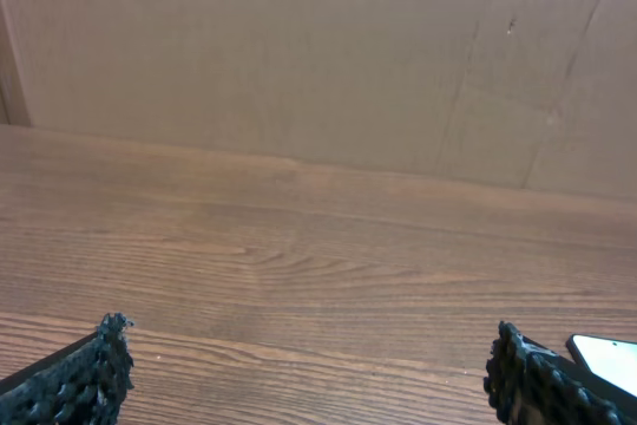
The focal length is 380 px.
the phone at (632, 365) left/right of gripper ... right
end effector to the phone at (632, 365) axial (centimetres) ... 15.9
